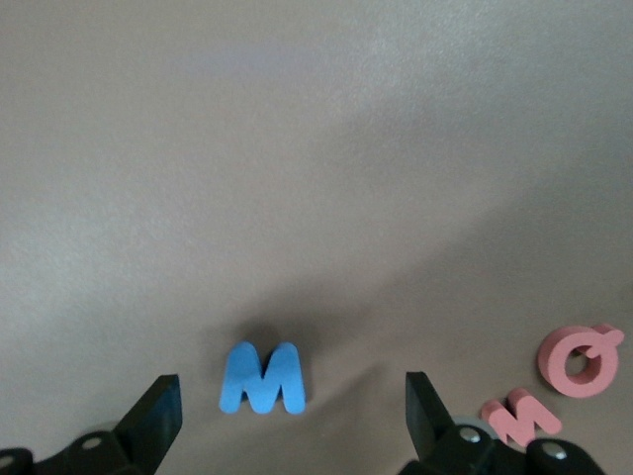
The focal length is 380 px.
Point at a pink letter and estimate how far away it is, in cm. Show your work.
Location: (596, 341)
Endpoints: (581, 327), (581, 397)
Size in pixels = 397 − 327 = 70 px
True size ≈ 3.3 cm
Depth = focal length × true size ÷ size in pixels = 380 × 3.3 ÷ 70 = 17.9 cm
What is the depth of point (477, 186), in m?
0.17
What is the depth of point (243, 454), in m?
0.18
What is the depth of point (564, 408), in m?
0.18
